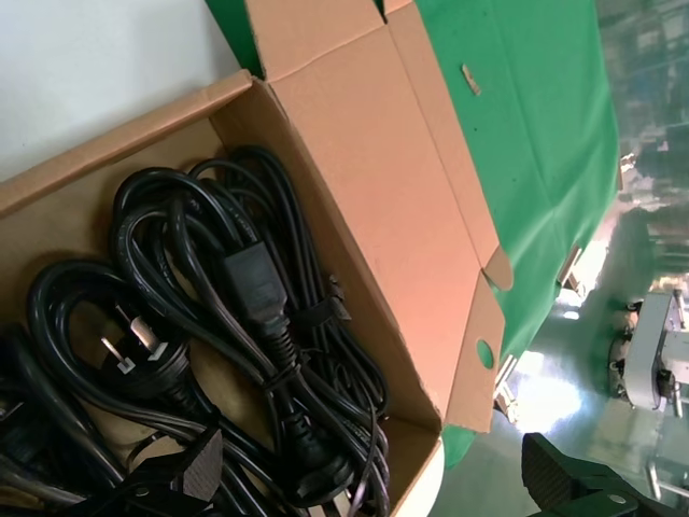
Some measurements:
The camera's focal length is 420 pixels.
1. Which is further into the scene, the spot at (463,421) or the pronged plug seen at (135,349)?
spot at (463,421)
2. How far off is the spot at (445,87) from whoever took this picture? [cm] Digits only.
36
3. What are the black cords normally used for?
supplying electrical power
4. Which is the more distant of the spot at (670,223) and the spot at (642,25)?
spot at (670,223)
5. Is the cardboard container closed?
no, it's open
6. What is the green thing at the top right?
a cloth or sheet covering
